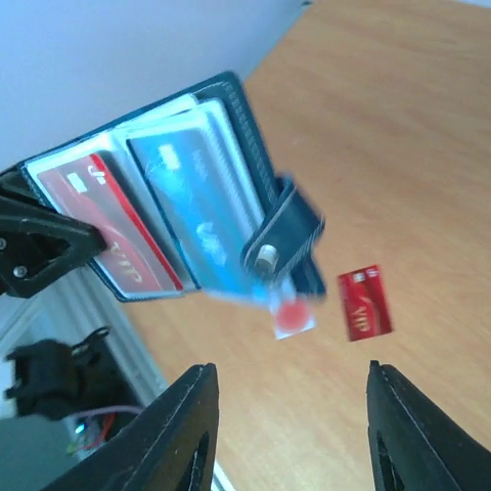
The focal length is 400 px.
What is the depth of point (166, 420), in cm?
6.5
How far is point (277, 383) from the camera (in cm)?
49.3
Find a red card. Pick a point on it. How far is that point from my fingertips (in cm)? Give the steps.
Where the fingertips would meet: pixel (292, 385), depth: about 9.5 cm
Red card: pixel (361, 288), depth: about 49.1 cm
Forward = object depth - fingertip depth = 49.1 - 9.5 = 39.6 cm
Right of the fingertips: about 8.7 cm
Down from the fingertips: about 2.3 cm
Distance = sqrt(forward^2 + right^2 + down^2) = sqrt(39.6^2 + 8.7^2 + 2.3^2) = 40.6 cm
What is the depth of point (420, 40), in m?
0.597
